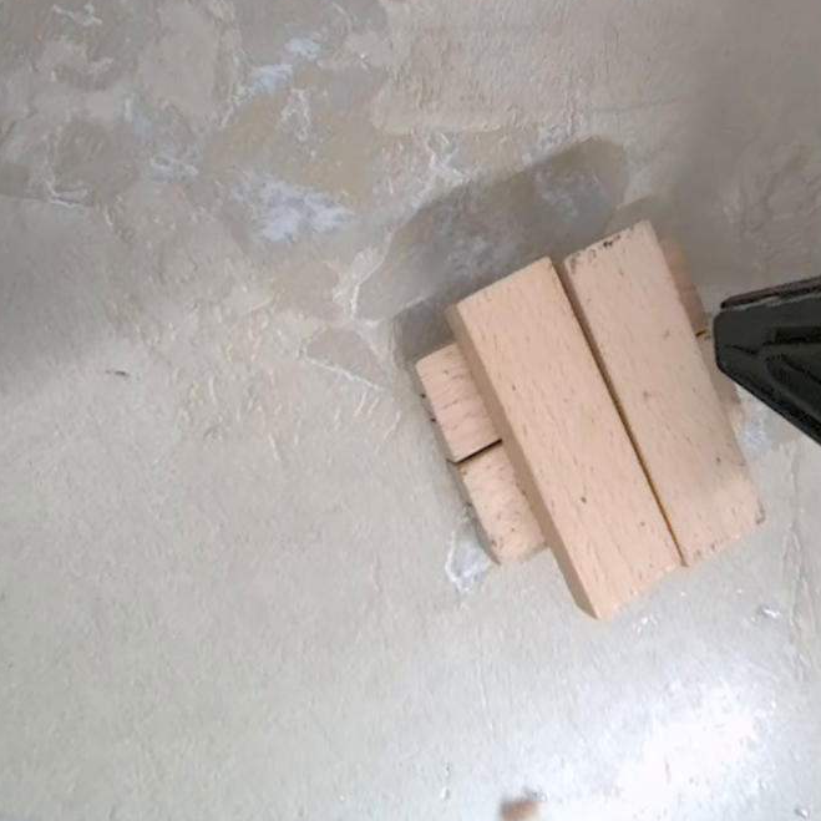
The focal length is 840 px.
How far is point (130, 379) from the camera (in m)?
0.192
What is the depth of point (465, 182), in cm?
21.8
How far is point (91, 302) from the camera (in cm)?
19.1
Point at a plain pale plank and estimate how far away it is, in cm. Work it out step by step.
Pixel: (517, 334)
Opposite edges: (496, 283), (636, 594)
Size in pixels = √((636 - 496)² + (594 - 283)²) = 341 px
Actual size ≈ 7.5 cm
Distance = focal length × actual size / size in pixels = 840 × 7.5 / 341 = 18.5 cm
